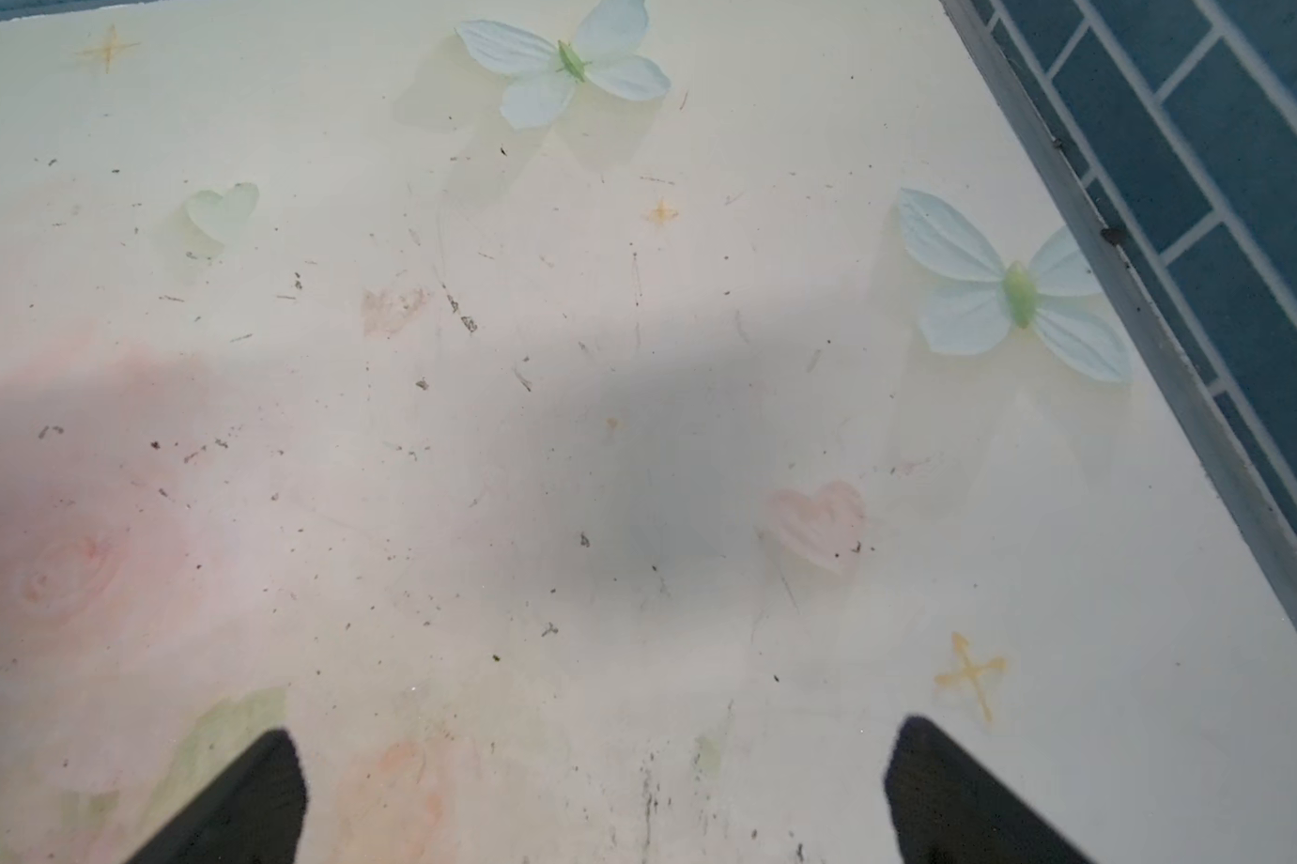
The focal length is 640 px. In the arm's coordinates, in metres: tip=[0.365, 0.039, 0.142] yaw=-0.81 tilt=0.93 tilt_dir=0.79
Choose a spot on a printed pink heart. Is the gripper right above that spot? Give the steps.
Printed pink heart: pixel (817, 525)
Going straight down, the gripper lands at: (594, 744)
Offset right in the picture ≈ 0.085 m
Offset up in the picture ≈ 0.068 m
Picture right, in the arm's axes = (cos(yaw), sin(yaw)) = (cos(-0.81), sin(-0.81)) = (0.689, -0.724)
Picture up, in the arm's axes = (-sin(yaw), cos(yaw)) = (0.724, 0.689)
Move = offset right × picture right + offset up × picture up = 0.085 × (0.689, -0.724) + 0.068 × (0.724, 0.689) = (0.108, -0.015) m
Goal = tip + move = (0.365, 0.039) + (0.108, -0.015) = (0.473, 0.024) m
Distance to move = √(0.108² + (-0.015)²) = 0.109 m
Lined up (within 0.02 m)? 0.109 ≥ 0.02, so no
